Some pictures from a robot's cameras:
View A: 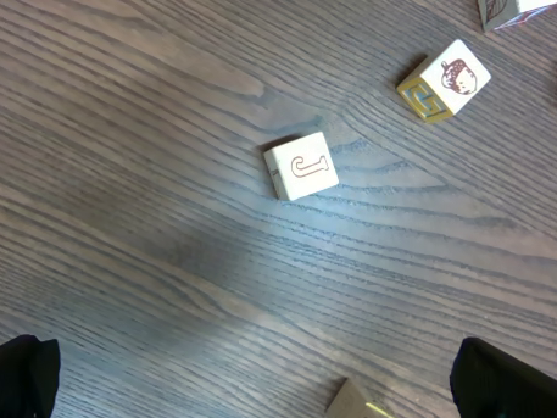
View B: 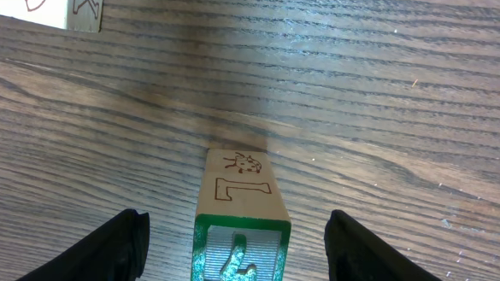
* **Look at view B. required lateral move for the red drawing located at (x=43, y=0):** left
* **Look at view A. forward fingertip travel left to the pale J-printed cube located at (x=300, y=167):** 13.3 centimeters
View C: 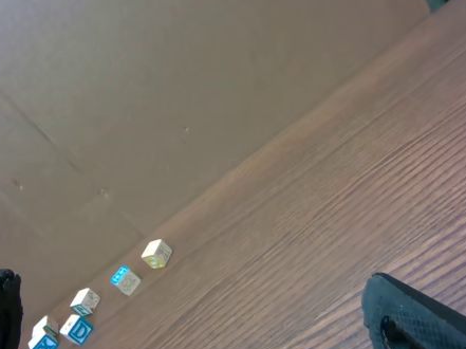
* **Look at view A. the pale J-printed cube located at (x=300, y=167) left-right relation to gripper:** right
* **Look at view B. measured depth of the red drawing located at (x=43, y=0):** 9.4 centimeters
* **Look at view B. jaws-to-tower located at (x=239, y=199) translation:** right 0.5 centimeters, up 0.9 centimeters, forward 0.3 centimeters
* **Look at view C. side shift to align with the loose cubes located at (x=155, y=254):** left 6.8 centimeters
